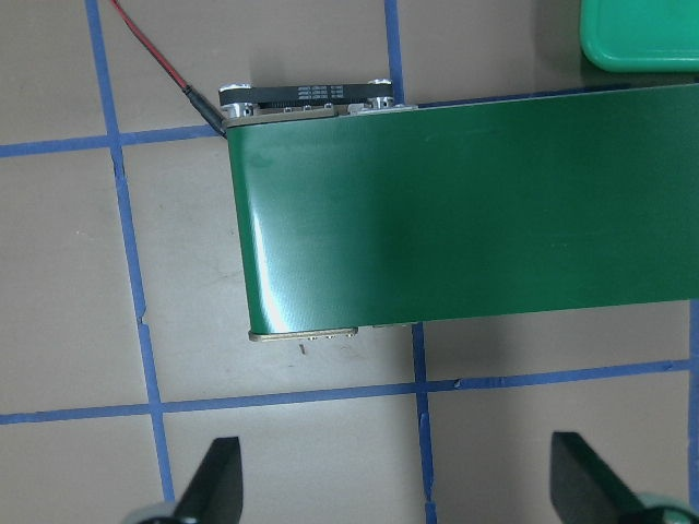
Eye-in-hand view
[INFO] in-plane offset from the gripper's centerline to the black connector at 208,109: Left 132 mm, then up 153 mm
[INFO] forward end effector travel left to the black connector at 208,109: 270 mm
